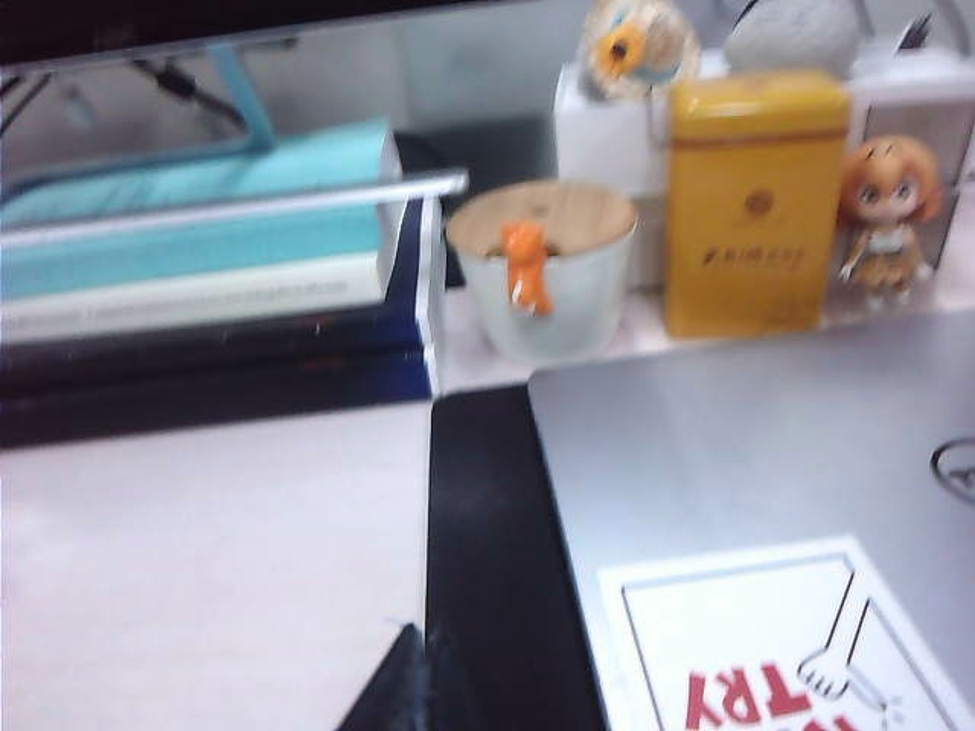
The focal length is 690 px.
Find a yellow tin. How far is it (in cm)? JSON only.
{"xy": [756, 156], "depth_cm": 35.0}
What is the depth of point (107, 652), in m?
0.267
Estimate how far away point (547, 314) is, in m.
0.372
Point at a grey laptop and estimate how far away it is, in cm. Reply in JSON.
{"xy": [797, 437], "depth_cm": 29.5}
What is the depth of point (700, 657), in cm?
21.7
